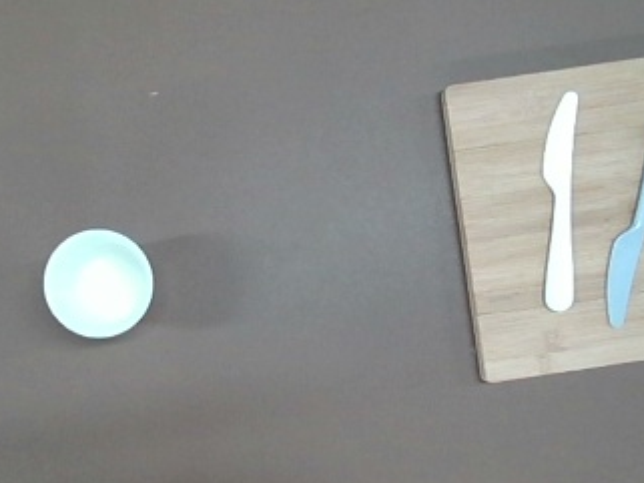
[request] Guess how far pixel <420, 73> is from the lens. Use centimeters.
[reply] 64.5
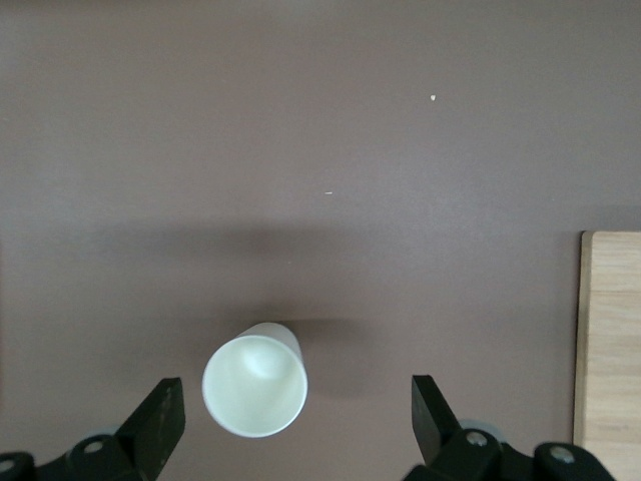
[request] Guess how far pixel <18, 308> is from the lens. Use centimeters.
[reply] 37.6
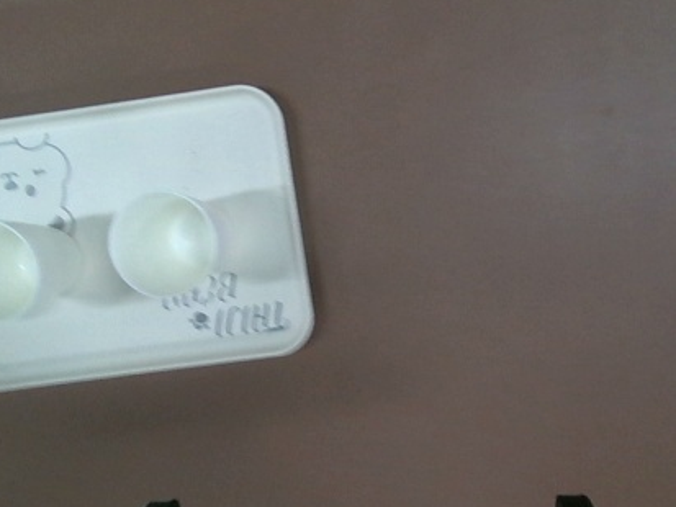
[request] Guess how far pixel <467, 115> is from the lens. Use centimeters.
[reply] 50.7
